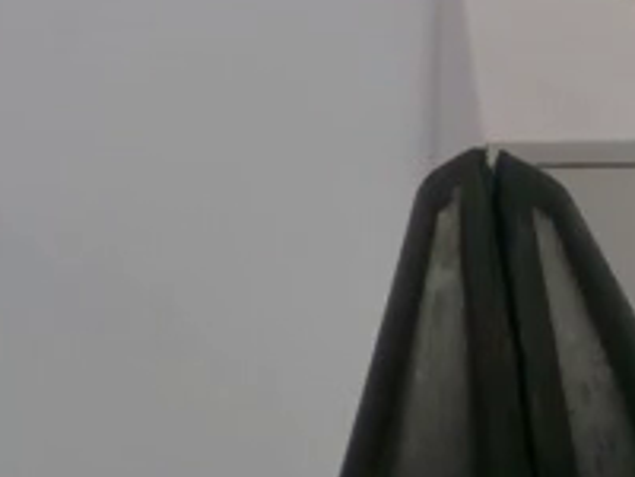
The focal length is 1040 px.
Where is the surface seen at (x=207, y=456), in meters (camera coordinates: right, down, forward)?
(-0.075, 0.149, 0.720)

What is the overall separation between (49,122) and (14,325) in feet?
0.49

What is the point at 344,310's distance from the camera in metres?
0.63

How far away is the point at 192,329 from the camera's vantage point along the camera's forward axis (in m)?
0.65

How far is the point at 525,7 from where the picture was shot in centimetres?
35.4

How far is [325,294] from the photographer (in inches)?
24.70

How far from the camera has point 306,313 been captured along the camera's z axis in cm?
63.7

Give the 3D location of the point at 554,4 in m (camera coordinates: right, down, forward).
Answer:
(0.082, -0.082, 0.356)

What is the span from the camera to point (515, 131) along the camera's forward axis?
0.956 ft

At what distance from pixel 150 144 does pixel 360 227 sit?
0.12m

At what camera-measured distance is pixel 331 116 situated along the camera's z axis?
1.813 ft

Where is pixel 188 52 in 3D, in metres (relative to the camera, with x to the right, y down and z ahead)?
(-0.065, -0.095, 0.534)

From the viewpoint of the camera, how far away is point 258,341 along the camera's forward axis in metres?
0.65

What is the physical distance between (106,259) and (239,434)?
16.5 centimetres

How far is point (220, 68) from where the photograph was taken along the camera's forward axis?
53.8 cm
